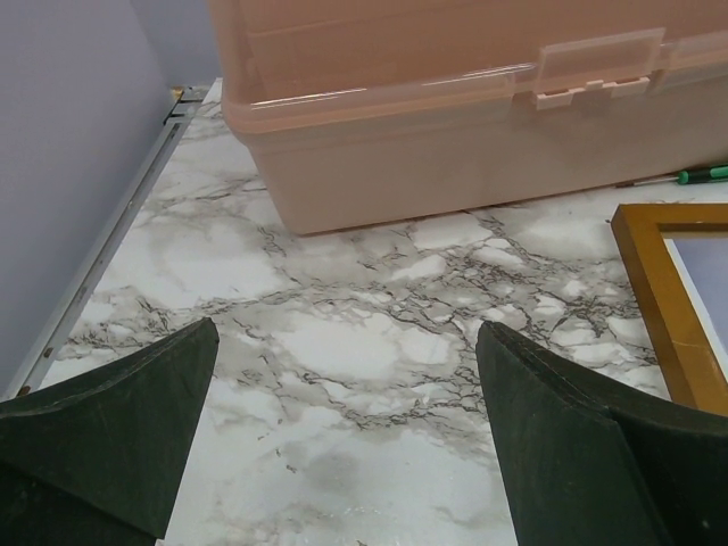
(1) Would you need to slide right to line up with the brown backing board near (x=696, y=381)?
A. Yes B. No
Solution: A. Yes
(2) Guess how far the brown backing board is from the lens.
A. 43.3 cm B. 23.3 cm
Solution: B. 23.3 cm
